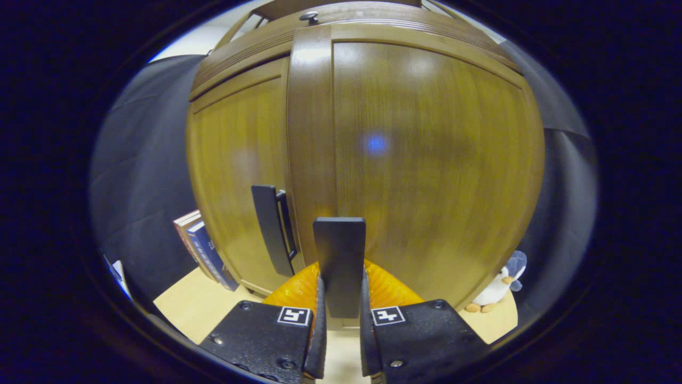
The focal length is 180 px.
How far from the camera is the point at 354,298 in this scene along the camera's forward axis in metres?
0.12

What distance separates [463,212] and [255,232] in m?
0.28

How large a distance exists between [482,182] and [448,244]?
86 mm

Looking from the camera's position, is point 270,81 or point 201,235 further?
point 201,235

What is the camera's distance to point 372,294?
3.51 inches

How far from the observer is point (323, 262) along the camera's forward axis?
0.11 metres

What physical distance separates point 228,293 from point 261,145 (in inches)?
22.08

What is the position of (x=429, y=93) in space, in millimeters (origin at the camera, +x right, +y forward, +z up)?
(79, 113, 106)

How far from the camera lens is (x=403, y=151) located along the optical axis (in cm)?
13.9

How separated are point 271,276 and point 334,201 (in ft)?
0.81

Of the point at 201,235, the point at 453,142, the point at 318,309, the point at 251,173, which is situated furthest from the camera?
the point at 201,235

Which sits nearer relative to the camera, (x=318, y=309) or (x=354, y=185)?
(x=318, y=309)

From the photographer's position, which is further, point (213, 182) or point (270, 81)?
point (213, 182)

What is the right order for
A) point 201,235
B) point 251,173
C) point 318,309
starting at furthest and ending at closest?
point 201,235 > point 251,173 > point 318,309

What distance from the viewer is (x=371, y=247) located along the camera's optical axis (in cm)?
17.9

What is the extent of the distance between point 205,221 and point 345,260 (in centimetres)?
33.8

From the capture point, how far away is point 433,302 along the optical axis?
6.3cm

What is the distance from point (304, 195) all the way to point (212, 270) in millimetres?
469

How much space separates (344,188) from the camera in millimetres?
161

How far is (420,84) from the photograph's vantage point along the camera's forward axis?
111 mm

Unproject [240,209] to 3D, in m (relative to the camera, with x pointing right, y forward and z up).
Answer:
(-0.158, 0.228, -0.024)

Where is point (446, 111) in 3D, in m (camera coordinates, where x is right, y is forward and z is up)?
(0.095, 0.115, 0.087)

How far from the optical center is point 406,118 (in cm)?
12.8
